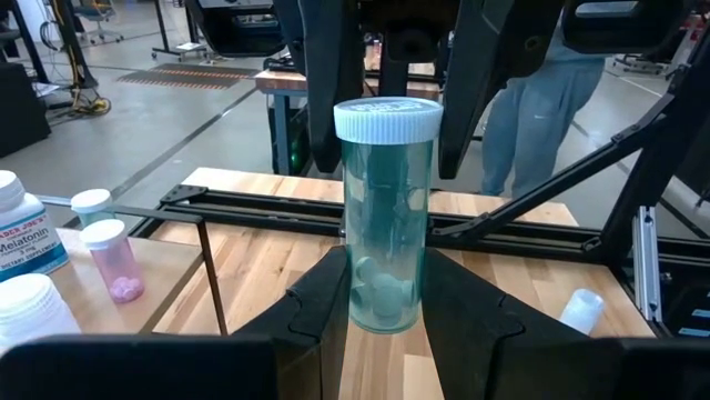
which way must the pink bottle travel sideways to end up centred in the photo? -> right
how far and which way, in camera directions (left/right, up/down, forward/back), is the white jar seen at 33,253 from the pink bottle seen at 104,237? A rough figure will do. -> left by 0.08 metres; down by 0.02 metres; forward by 0.04 metres
